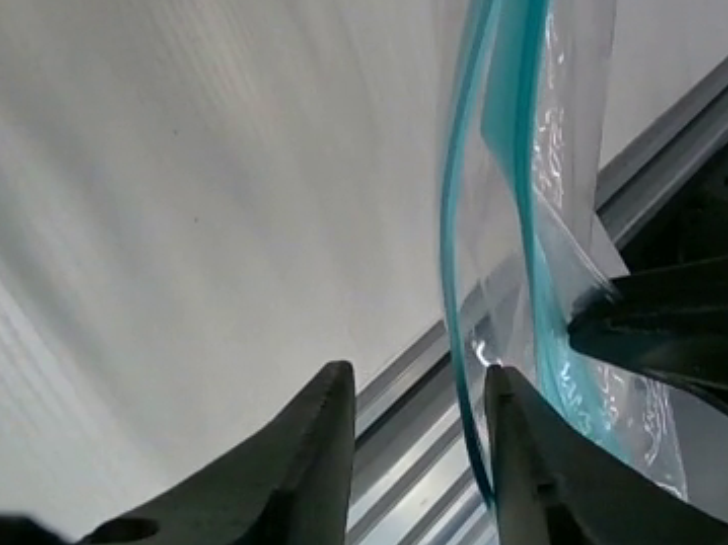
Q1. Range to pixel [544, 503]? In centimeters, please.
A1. 8.2 centimeters

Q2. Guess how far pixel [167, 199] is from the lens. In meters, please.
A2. 0.250 meters

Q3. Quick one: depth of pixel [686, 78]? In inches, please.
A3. 17.8 inches

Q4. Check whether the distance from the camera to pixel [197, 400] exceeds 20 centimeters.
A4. yes

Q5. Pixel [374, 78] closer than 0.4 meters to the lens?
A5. yes

